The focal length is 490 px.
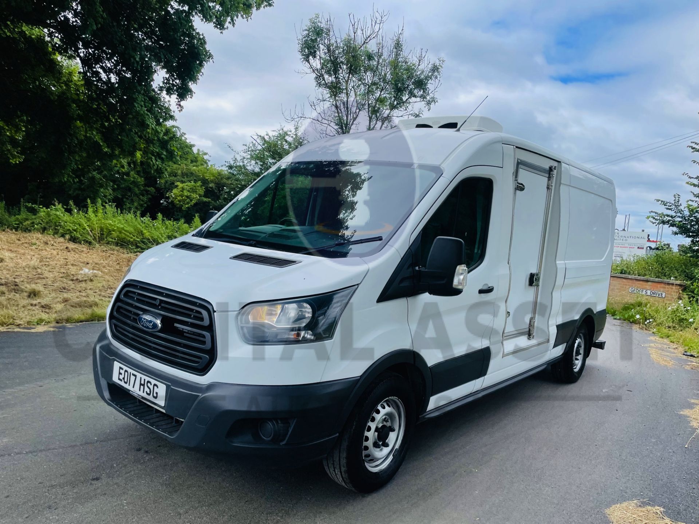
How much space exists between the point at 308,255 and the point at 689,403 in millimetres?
5321

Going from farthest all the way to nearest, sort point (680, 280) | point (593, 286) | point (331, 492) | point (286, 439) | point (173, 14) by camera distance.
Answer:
point (680, 280) → point (173, 14) → point (593, 286) → point (331, 492) → point (286, 439)

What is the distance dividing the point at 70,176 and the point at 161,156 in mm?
3119

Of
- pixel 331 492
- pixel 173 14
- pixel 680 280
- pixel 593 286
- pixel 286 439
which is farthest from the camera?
pixel 680 280

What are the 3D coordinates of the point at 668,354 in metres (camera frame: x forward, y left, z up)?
(8.67, -5.60, -1.62)

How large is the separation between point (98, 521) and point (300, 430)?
122 cm

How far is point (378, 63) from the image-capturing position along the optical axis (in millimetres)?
17016

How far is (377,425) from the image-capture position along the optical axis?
10.3ft

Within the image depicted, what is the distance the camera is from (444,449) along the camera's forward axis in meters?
3.94

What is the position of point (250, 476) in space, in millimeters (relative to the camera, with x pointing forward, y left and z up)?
(3289, 662, -1431)

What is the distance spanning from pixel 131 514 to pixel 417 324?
6.55ft

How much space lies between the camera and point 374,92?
17031 mm

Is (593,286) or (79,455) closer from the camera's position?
(79,455)

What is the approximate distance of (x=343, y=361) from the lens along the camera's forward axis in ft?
9.07

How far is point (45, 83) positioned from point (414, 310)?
8576 mm

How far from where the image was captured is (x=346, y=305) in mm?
2742

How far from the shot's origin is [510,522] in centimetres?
304

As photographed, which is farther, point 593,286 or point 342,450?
point 593,286

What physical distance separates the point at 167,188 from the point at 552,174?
101ft

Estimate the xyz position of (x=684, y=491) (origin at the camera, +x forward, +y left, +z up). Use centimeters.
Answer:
(364, -247, -170)

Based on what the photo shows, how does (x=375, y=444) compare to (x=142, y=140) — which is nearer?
(x=375, y=444)

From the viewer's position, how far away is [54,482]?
3000 millimetres

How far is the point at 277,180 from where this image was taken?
4.21m
